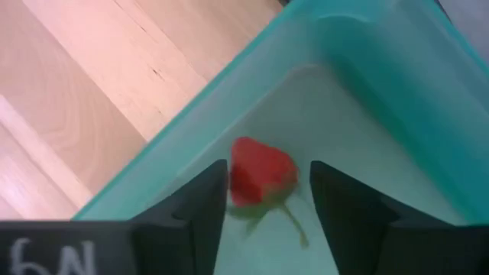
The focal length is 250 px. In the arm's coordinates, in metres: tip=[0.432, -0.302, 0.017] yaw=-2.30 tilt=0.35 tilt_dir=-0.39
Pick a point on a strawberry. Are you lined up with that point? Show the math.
Strawberry: at (263, 178)
Spot straight below the gripper: (268, 173)
Error right in the picture ≈ -0.002 m
Error up in the picture ≈ -0.003 m
Picture right, in the arm's axes = (cos(yaw), sin(yaw)) = (cos(-2.30), sin(-2.30)) = (-0.666, -0.746)
Picture up, in the arm's axes = (-sin(yaw), cos(yaw)) = (0.746, -0.666)
Move = error right · picture right + error up · picture up = -0.002 · (-0.666, -0.746) + (-0.003) · (0.746, -0.666) = (-0.001, 0.003) m
Target = tip + move = (0.432, -0.302) + (-0.001, 0.003) = (0.431, -0.299) m
Distance to move = √((-0.001)² + 0.003²) = 0.003 m
Lined up (within 0.02 m)? 0.003 < 0.02, so yes
